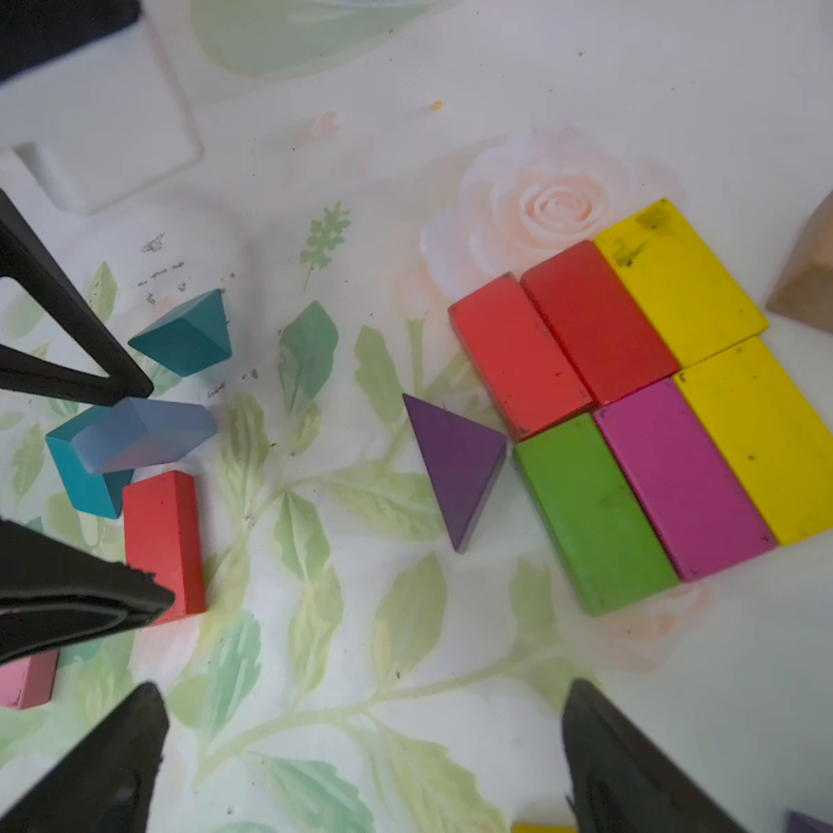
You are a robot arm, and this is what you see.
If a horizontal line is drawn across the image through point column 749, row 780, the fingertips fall above it.
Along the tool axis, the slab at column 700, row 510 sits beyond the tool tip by 6.5 cm.
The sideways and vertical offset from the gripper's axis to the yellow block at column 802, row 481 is 13.7 cm to the right and 1.0 cm up.
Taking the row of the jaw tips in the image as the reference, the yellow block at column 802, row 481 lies above it.
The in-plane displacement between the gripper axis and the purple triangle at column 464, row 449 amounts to 3.5 cm to the right and 1.0 cm up.
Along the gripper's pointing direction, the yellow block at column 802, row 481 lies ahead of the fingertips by 6.4 cm.
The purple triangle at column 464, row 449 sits 16.4 cm from the camera.
